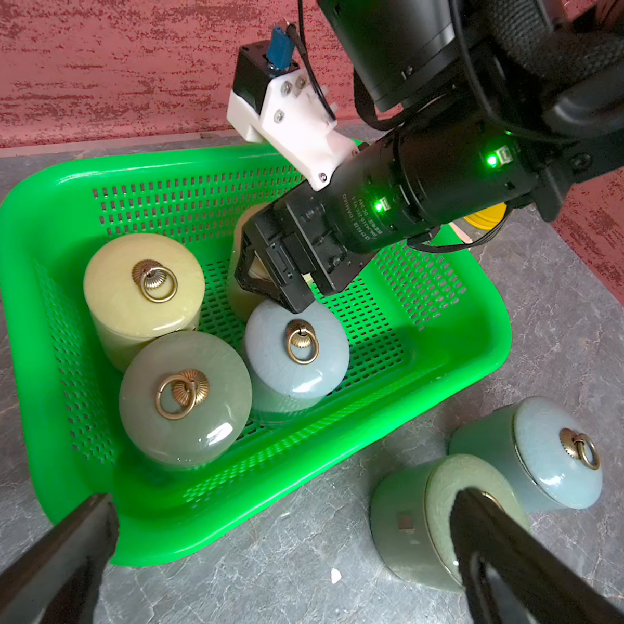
What lateral correction lines the TCP up with the green basket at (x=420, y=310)? 15.1 centimetres to the right.
Moving forward 45 centimetres along where it's aimed, does the hand stay short of the blue connector? Yes or no? No.
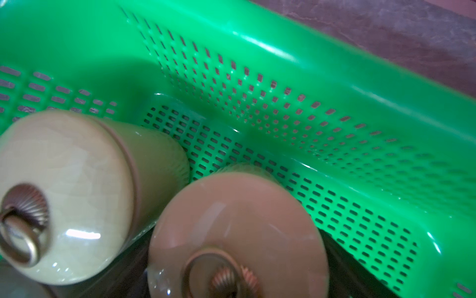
What lateral correction lines the TCP up with the basket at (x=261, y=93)? 1.5 centimetres to the right.
Moving forward 7.7 centimetres along where it's aimed, does the hand stay short of the basket? Yes or no? No.
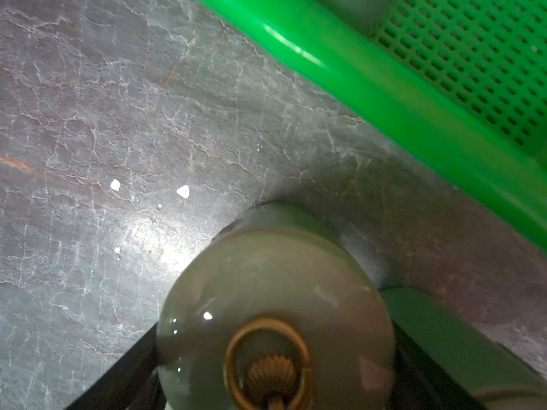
What lateral correction lines the TCP up with the basket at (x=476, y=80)? 13.1 centimetres to the right.
Moving forward 5.7 centimetres along where it's aimed, does the hand stay short of the basket? Yes or no? Yes.
